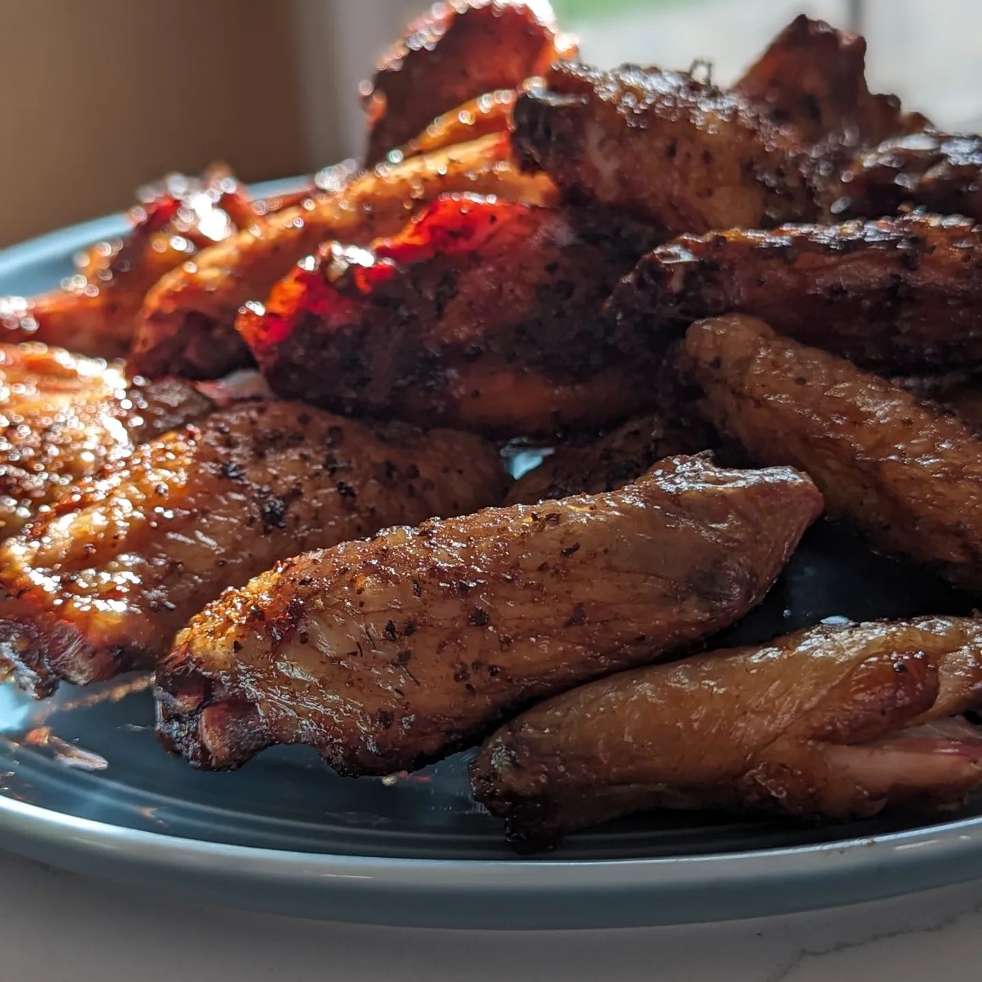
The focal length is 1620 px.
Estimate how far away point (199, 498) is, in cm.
24.5
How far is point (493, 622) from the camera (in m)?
0.211
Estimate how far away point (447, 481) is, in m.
0.261
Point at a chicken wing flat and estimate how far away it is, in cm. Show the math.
Pixel: (475, 618)
Opposite edges: (161, 717), (819, 511)
Apparent span = √((819 − 161)² + (717 − 511)²) = 689 px
Real span ≈ 9.0 cm
Distance from the camera = focal length × real span / apparent span = 1620 × 9.0 / 689 = 21.2 cm
